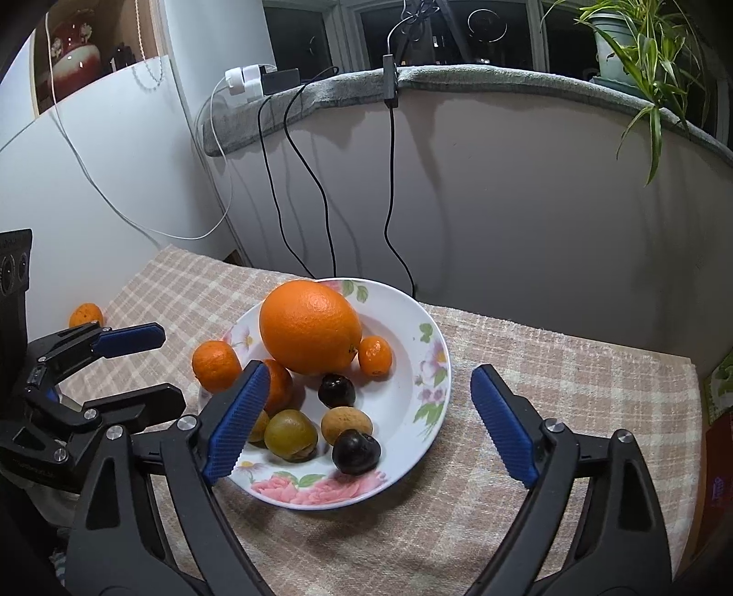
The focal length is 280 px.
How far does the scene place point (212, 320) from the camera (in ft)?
0.905

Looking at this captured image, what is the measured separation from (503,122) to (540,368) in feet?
0.836

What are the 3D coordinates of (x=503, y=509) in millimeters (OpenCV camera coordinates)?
(79, 130, 113)

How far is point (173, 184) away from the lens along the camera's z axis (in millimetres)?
447

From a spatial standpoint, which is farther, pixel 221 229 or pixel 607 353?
pixel 221 229

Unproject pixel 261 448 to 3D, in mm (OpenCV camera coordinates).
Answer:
(-70, 104, 154)

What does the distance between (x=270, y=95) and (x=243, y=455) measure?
44.9 cm

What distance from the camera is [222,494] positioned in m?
0.140

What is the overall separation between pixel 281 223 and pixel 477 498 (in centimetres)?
53.2

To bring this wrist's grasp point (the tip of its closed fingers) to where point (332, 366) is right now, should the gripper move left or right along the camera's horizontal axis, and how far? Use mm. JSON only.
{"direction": "left", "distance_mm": 24}

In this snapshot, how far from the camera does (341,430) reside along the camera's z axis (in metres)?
0.145

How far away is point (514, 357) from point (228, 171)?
22.73 inches

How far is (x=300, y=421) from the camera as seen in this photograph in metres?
0.153

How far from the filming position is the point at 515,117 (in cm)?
23.6

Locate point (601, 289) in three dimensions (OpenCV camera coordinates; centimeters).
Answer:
(34.3, -0.1, 31.0)

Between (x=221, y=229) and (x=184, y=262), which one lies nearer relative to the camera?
(x=184, y=262)

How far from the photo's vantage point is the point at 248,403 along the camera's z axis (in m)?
0.087

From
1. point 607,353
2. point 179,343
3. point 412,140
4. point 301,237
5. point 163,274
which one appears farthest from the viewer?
point 301,237

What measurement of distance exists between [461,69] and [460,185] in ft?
0.490

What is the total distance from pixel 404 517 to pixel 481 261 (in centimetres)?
35.0

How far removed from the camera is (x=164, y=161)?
41.1cm

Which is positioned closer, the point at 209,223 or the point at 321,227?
the point at 321,227

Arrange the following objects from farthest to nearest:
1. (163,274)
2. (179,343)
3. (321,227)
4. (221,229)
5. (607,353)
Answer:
(221,229)
(321,227)
(163,274)
(179,343)
(607,353)

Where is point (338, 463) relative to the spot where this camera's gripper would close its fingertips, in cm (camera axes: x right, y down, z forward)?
(-1.7, 5.3, -0.5)

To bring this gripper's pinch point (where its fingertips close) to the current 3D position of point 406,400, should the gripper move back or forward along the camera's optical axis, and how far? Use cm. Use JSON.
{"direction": "forward", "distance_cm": 3.6}

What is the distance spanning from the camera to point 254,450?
14.9cm

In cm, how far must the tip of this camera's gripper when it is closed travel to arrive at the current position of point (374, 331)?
8.4
